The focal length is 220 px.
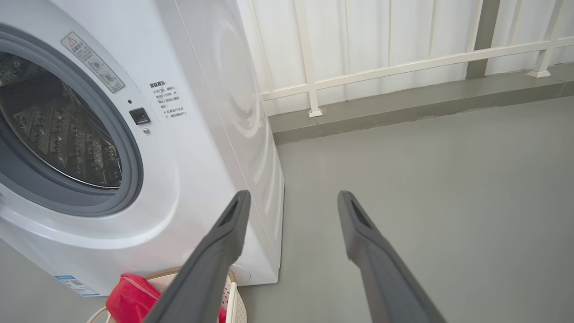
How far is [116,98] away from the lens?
0.302 metres

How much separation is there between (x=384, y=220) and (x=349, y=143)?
0.509 metres

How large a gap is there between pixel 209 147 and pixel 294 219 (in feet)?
1.551

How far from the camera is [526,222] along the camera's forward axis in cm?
51.4

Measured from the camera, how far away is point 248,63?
59.1 cm

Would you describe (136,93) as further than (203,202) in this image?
No

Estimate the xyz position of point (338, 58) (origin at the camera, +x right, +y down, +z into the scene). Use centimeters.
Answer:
(26.3, -64.6, 117.7)

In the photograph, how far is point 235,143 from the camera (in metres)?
0.399

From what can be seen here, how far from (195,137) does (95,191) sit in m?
0.340

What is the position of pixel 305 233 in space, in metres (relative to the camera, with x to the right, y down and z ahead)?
(0.051, 0.165, 0.676)

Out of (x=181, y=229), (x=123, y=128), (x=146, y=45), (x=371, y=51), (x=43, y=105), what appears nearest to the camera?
(x=146, y=45)

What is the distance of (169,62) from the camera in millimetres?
259

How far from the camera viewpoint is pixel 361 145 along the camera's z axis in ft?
3.370

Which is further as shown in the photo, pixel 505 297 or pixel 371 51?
pixel 371 51

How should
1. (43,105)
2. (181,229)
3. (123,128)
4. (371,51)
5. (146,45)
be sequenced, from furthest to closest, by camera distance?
(371,51) → (43,105) → (181,229) → (123,128) → (146,45)

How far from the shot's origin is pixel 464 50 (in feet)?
3.724

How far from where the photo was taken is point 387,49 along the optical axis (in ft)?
3.758

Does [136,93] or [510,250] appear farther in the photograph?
[510,250]

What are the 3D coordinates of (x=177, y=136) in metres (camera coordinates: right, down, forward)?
(-0.158, -0.061, 0.315)

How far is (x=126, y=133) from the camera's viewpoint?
1.107 feet

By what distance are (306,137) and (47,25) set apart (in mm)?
1053

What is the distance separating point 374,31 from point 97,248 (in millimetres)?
1380

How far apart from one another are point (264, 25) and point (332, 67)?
0.403m
